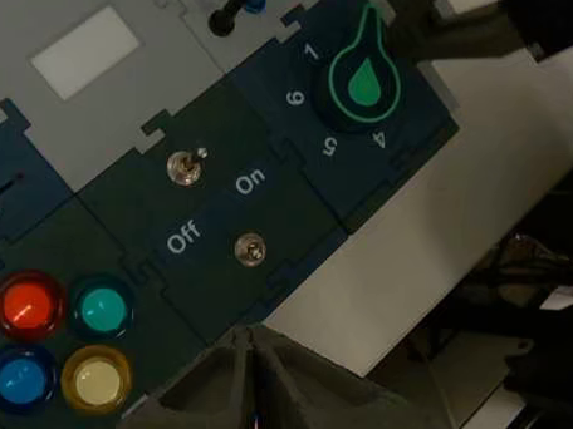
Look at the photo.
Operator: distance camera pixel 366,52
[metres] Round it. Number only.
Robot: 0.30
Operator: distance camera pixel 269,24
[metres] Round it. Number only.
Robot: 0.30
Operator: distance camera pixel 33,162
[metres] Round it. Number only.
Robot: 0.24
